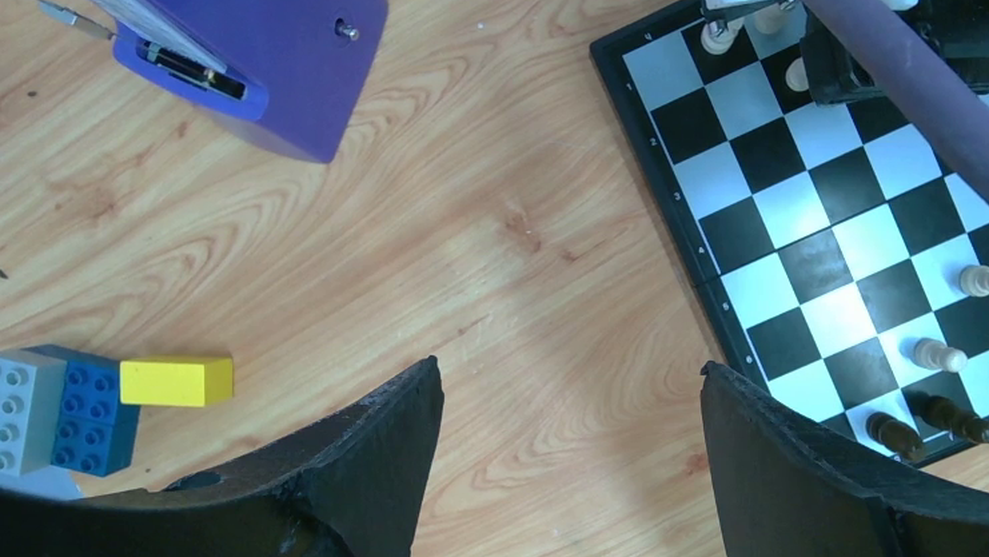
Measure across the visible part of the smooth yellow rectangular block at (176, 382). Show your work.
Real span ≈ 2.7 cm
Edge pixels: (176, 357), (176, 405)
Span in the image = 405 - 357 = 48 px
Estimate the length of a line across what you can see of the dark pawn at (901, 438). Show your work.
Real span ≈ 3.3 cm
Edge pixels: (869, 417), (924, 454)
Span in the image = sqrt((924 - 869)^2 + (454 - 417)^2) = 66 px
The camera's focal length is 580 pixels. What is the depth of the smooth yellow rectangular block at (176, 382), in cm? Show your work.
Depth = focal length * real span / span in the image = 580 * 2.7 / 48 = 32.6 cm
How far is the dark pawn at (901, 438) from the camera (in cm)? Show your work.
Depth = focal length * real span / span in the image = 580 * 3.3 / 66 = 29.0 cm
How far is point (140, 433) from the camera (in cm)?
35.3
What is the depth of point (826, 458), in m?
0.087
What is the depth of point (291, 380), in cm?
34.5
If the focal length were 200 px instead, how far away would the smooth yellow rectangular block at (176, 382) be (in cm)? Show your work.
Depth = focal length * real span / span in the image = 200 * 2.7 / 48 = 11.2 cm
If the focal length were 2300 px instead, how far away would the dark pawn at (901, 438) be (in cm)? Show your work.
Depth = focal length * real span / span in the image = 2300 * 3.3 / 66 = 115.0 cm
